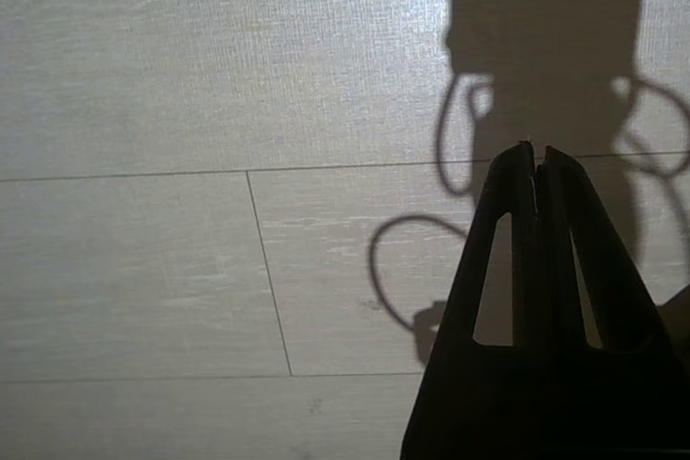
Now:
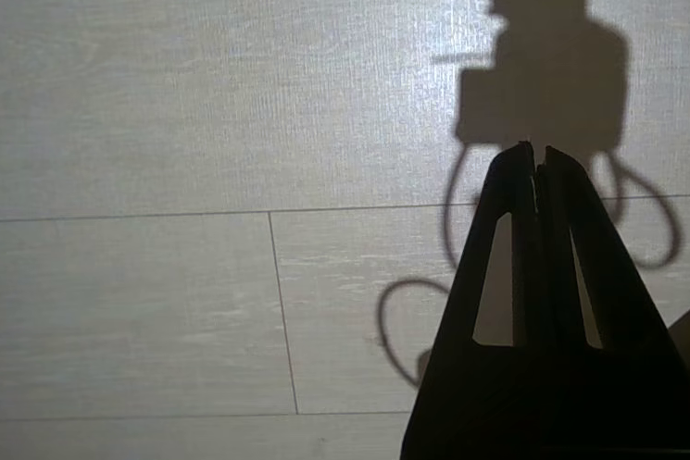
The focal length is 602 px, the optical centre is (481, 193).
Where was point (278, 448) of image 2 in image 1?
[273, 408]
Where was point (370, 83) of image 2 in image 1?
[351, 27]
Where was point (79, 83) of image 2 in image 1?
[18, 29]
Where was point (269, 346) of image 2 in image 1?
[257, 310]
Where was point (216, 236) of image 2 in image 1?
[190, 197]
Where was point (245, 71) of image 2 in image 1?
[208, 14]
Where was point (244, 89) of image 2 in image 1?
[207, 34]
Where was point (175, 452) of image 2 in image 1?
[168, 412]
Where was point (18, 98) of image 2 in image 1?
out of view
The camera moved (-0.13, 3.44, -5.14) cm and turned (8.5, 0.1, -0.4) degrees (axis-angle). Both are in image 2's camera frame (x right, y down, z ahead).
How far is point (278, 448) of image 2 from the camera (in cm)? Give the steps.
Same point in image 1: (273, 408)
Lens distortion: small
Without the rotation = (273, 408) rotated by (-8.5, -0.1, 0.4) degrees = (256, 514)
Parallax in y = 514 - 448 = 66 px
Pixels from centre = 514 - 193 = 321 px
Depth = (focal length * move down - pixels from centre * move ahead) / parallax = (602 * 3.44 - 321 * (-5.14)) / 66 = (2070.88 - (-1649.94)) / 66 = 3720.82 / 66 = 56.4 cm
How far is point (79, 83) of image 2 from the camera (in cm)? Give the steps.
Same point in image 1: (18, 29)
Lens distortion: too large to triangulate
Depth by eye ~ 49.0 cm
